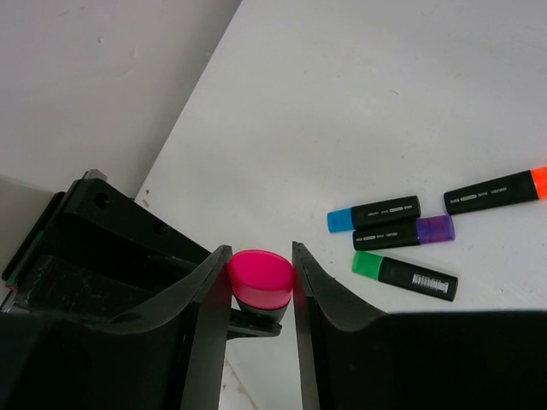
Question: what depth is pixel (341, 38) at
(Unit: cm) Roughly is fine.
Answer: Its depth is about 46 cm.

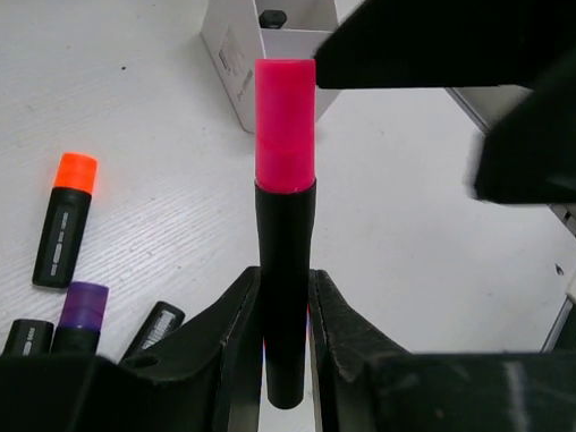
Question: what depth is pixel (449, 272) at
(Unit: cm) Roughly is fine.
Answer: Its depth is about 48 cm.

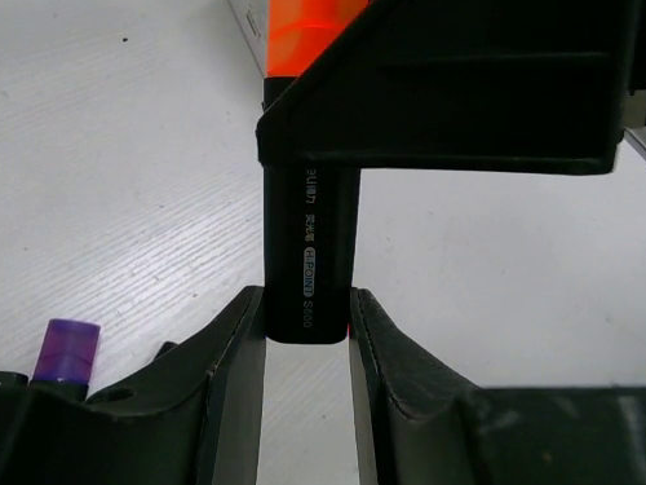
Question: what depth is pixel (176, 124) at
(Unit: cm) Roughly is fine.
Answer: Its depth is about 36 cm.

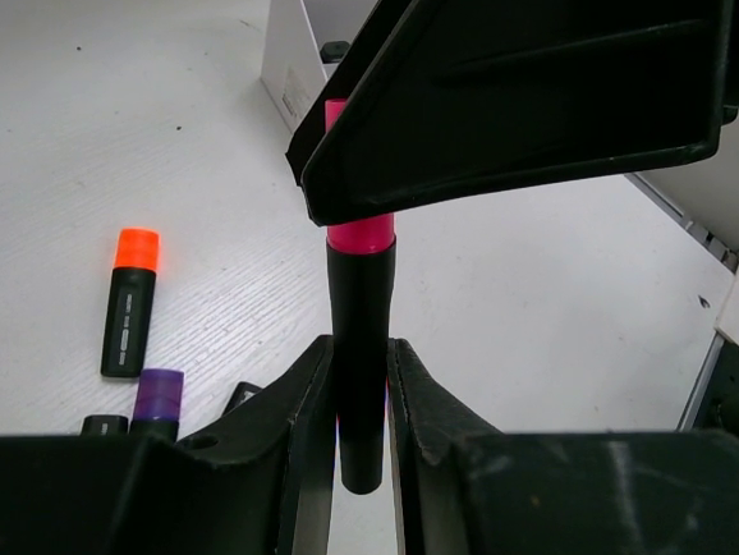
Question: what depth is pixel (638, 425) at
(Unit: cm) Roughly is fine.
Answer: Its depth is about 44 cm.

